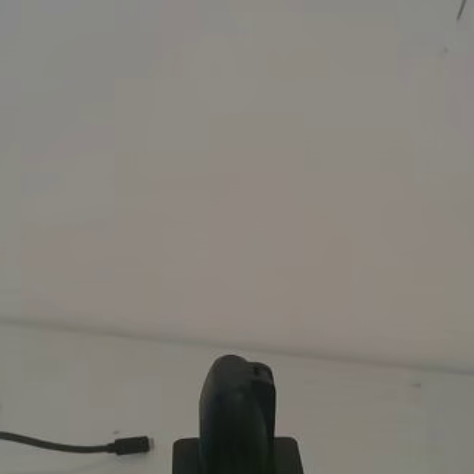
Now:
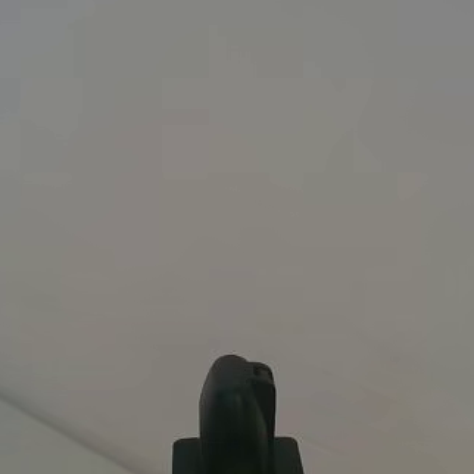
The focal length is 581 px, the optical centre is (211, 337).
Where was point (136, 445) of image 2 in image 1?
[65, 307]
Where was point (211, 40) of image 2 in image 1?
[32, 9]
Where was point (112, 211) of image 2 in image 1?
out of view
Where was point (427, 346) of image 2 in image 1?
[218, 166]
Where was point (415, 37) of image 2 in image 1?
out of view
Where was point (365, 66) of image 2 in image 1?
[128, 5]
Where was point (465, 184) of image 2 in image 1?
[204, 61]
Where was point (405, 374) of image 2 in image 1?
[212, 188]
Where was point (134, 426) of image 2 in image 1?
[59, 294]
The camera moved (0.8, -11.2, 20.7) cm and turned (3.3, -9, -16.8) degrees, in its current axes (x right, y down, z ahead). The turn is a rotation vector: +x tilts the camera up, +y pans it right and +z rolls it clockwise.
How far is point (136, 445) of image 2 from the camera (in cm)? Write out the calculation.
Match in image 1: (65, 307)
Lens distortion: small
Without the rotation = (65, 307) rotated by (-3.3, 9, 16.8) degrees = (168, 314)
Shift in y = 314 - 445 = -131 px
Pixels from centre = 314 - 337 = -23 px
Depth = (focal length × move down - pixels from centre × move ahead) / shift = (581 × (-11.2) - (-23) × 20.7) / (-131) = (-6507.2 - (-476.1)) / (-131) = -6031.1 / (-131) = 46.0 cm
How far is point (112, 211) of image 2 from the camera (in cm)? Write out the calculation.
Match in image 1: out of view, so can't triangulate
Estimated depth ≈ 40.1 cm
